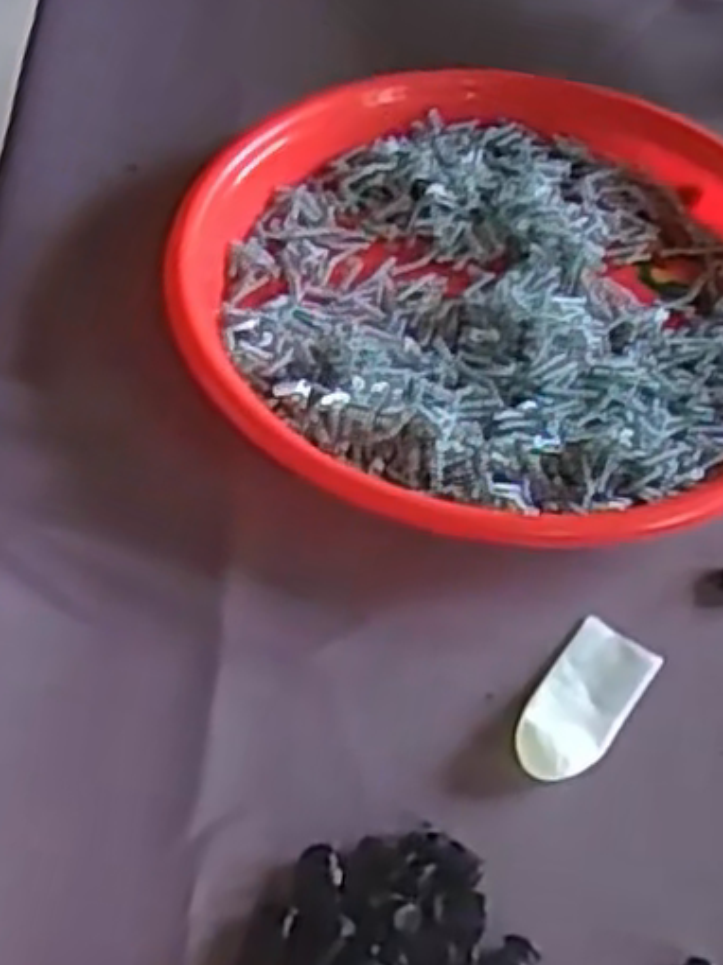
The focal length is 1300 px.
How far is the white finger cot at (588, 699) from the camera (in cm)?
37.8
